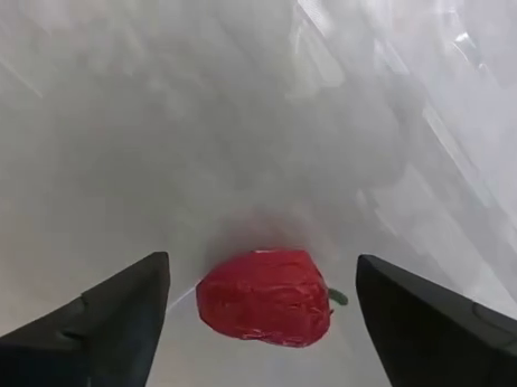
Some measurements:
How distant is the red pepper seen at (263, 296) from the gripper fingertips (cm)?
0.9 centimeters

